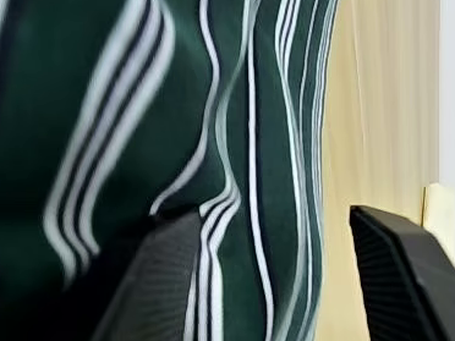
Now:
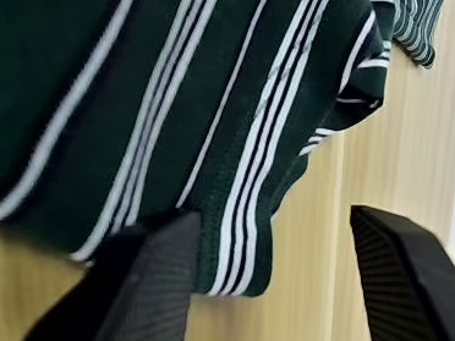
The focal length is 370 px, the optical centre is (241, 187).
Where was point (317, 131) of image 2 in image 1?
moved
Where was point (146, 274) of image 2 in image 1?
on the gripper
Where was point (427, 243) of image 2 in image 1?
on the gripper
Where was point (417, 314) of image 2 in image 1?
on the gripper
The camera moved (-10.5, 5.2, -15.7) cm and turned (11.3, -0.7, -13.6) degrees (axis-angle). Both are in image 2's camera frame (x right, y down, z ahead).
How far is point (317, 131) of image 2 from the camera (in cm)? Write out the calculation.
Match in image 1: it moved, so can't triangulate
Depth by eye ≈ 14.2 cm
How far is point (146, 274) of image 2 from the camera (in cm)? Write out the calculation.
Match in image 1: it moves with the camera, so can't triangulate
Depth by eye ≈ 6.4 cm
